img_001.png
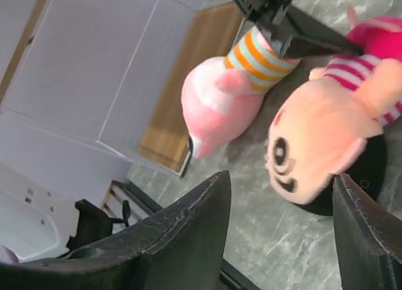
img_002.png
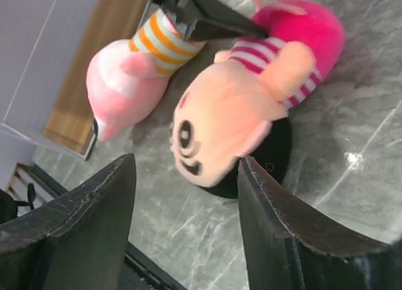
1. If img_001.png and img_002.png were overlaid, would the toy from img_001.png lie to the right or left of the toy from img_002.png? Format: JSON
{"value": "right"}
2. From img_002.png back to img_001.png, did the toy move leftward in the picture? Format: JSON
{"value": "no"}
